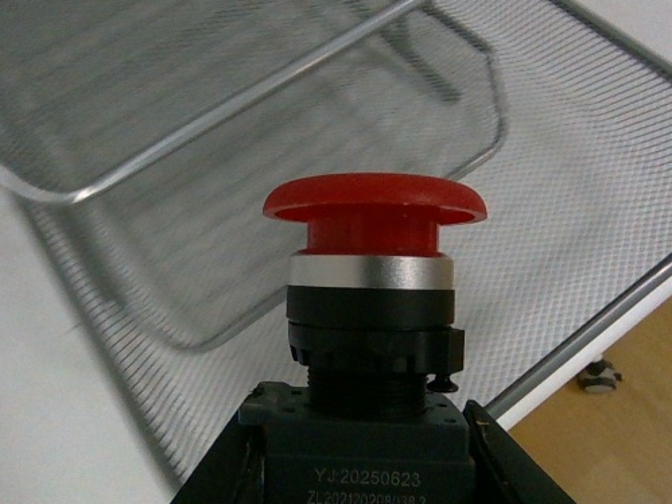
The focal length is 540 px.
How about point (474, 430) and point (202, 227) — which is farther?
point (202, 227)

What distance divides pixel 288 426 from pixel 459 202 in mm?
44

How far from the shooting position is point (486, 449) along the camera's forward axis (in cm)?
8.3

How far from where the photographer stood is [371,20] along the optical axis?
0.685ft

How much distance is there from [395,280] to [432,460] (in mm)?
27

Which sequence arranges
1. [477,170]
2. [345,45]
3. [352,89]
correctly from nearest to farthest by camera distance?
1. [345,45]
2. [477,170]
3. [352,89]

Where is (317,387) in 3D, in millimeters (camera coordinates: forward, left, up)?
(87, 3, -22)

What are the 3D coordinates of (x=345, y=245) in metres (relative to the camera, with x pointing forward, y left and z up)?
(0.088, -0.001, 0.001)

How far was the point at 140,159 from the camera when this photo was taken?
0.620 feet

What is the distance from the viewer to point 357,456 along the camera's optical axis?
7.9 centimetres

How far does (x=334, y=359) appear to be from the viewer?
0.084 m

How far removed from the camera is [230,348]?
306 mm

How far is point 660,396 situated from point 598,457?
0.526ft

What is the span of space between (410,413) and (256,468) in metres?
0.025

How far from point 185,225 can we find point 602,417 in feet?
2.909

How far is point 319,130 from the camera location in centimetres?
38.9

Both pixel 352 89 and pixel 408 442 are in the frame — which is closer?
pixel 408 442

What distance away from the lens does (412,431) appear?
0.080 metres

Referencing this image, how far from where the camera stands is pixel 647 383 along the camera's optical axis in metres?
0.978

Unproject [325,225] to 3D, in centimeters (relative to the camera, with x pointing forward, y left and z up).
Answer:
(9.0, 0.2, 0.4)

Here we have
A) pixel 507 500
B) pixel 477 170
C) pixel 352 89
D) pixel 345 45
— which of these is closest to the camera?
pixel 507 500

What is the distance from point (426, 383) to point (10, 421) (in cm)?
29.9

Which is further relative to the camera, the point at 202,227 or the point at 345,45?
the point at 202,227
